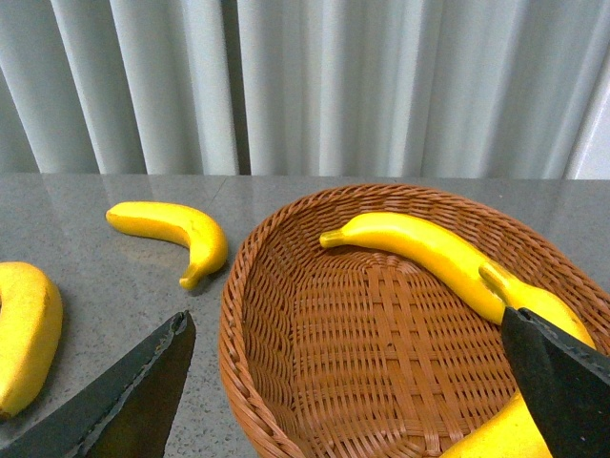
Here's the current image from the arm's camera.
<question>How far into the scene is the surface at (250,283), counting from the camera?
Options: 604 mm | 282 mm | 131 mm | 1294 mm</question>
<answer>282 mm</answer>
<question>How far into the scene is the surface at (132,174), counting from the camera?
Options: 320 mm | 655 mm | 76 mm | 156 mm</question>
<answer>655 mm</answer>
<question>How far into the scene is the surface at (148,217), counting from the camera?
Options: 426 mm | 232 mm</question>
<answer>426 mm</answer>
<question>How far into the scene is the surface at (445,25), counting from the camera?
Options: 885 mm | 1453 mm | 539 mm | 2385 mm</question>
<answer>539 mm</answer>
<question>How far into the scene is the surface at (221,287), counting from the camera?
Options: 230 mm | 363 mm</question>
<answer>363 mm</answer>
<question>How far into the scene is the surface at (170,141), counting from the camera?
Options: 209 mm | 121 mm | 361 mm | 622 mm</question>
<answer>622 mm</answer>
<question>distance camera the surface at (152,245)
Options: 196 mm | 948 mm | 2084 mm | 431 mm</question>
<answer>431 mm</answer>
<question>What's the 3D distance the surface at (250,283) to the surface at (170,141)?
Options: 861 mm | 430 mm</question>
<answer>430 mm</answer>
